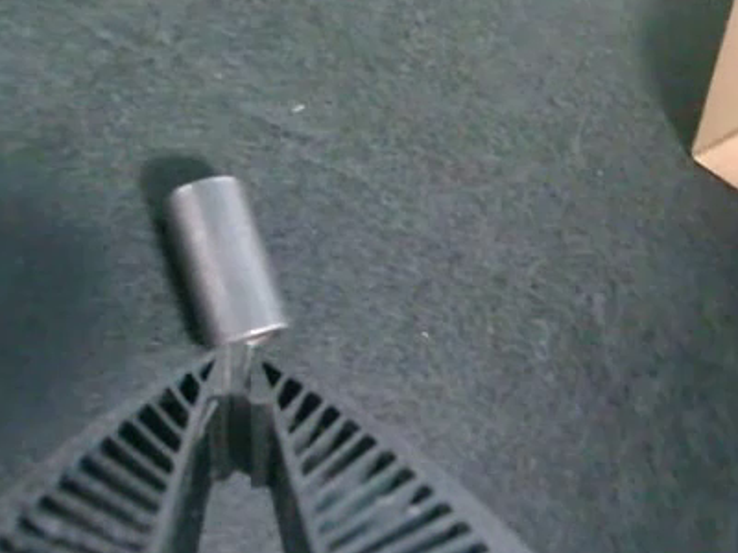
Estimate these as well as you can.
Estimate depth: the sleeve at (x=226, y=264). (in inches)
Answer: Estimated at 6.2 in.
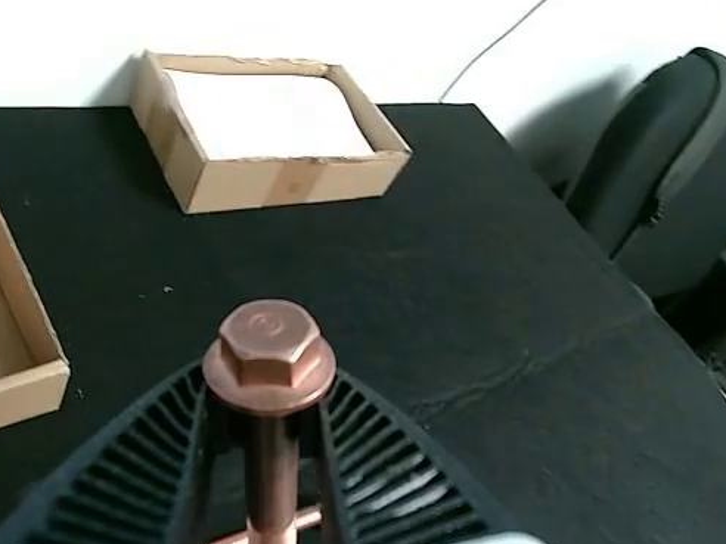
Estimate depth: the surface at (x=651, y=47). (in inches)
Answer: Estimated at 35.1 in.
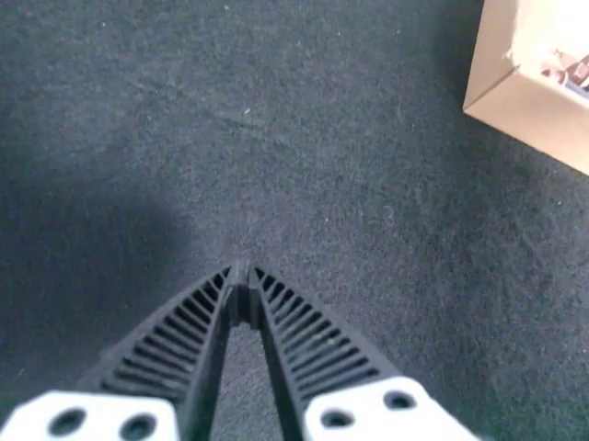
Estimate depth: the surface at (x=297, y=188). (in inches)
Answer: Estimated at 7.0 in.
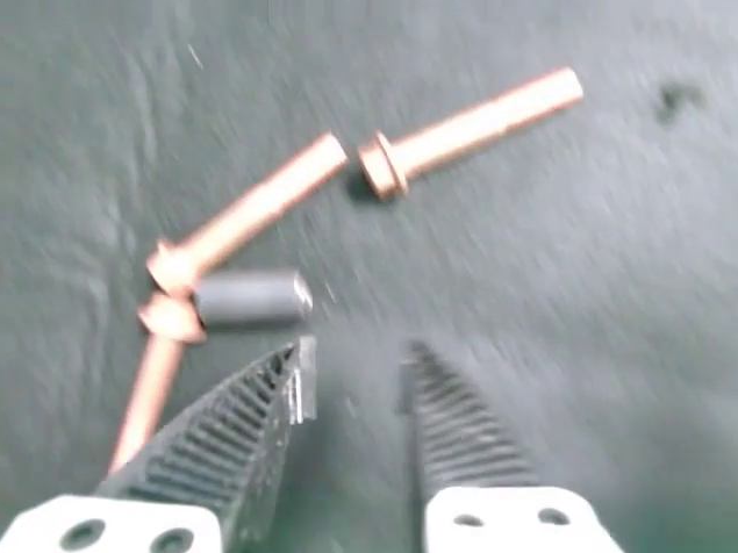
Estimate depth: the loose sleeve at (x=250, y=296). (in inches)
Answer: Estimated at 6.4 in.
